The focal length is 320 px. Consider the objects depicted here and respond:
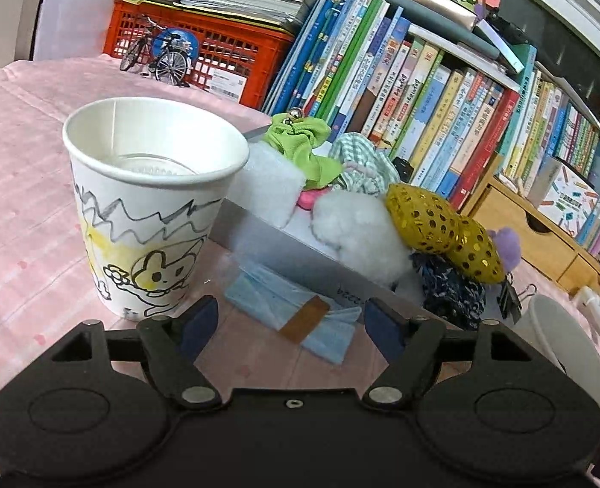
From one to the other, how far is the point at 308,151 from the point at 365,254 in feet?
0.309

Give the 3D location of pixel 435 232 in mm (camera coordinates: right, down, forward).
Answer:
(97, -7, 214)

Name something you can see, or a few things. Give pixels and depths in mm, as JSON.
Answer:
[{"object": "white foam block", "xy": [270, 187], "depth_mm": 210}, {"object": "green scrunchie", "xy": [300, 144], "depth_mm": 245}, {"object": "dark floral cloth", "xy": [454, 294], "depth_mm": 214}, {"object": "red crate", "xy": [211, 54], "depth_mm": 442}, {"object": "drawn-on paper cup", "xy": [151, 208], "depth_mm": 96}, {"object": "grey cardboard box", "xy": [296, 255], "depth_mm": 188}]

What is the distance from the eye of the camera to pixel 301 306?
0.596ft

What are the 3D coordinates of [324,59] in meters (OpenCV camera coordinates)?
(0.038, -0.275, 0.421)

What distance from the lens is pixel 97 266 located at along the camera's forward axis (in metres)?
0.118

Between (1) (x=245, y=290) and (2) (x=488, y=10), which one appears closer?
(1) (x=245, y=290)

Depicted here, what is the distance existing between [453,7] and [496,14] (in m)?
0.113

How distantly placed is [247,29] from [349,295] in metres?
0.409

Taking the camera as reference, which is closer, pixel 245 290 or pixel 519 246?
pixel 245 290

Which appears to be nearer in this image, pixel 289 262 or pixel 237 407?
pixel 237 407

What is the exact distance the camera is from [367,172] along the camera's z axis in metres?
0.313

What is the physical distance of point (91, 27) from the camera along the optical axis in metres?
0.400

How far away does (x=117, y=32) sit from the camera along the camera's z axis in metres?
0.444

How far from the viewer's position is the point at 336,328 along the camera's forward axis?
17.8cm

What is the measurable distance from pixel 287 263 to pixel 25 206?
0.182 meters

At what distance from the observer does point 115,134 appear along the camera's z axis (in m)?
0.127

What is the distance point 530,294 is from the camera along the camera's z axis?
359mm
